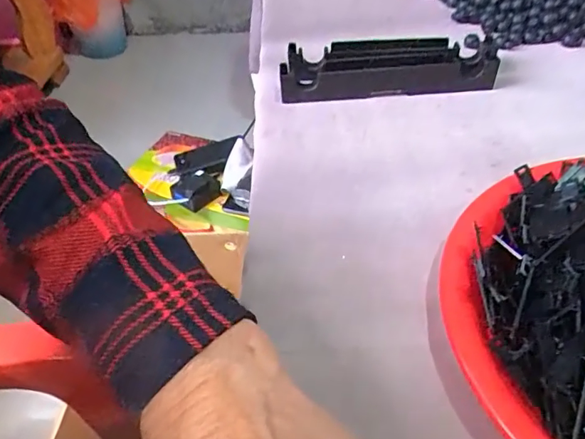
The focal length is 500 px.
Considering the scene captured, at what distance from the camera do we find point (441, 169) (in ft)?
1.279

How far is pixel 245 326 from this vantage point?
0.188m

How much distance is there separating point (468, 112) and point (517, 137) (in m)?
0.050

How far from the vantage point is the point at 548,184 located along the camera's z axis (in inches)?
12.60

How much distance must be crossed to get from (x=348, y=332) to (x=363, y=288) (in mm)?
37

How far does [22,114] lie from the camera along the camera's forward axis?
0.723ft

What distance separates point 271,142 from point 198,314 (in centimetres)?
26.7

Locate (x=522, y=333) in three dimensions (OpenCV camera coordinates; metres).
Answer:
(0.112, 0.055, 0.241)

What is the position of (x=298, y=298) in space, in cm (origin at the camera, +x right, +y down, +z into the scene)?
(0.4, 4.8, 29.8)

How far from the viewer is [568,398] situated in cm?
22.0

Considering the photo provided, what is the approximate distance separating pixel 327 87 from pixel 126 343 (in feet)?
1.143

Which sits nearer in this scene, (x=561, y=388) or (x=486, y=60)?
(x=561, y=388)

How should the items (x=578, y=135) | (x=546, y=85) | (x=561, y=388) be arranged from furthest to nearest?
(x=546, y=85), (x=578, y=135), (x=561, y=388)

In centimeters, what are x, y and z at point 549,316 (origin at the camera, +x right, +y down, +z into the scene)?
(12.3, 4.6, 23.9)

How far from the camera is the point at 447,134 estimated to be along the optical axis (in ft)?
1.403

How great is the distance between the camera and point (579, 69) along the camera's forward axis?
50.0 cm

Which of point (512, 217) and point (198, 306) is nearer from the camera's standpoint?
point (198, 306)

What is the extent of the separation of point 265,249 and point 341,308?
0.073m

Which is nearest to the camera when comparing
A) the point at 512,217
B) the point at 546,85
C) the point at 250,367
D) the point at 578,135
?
the point at 250,367

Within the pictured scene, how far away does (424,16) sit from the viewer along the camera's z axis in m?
0.627

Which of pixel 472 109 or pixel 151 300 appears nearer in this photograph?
pixel 151 300

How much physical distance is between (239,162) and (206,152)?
92 mm

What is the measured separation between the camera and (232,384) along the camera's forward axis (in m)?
0.170
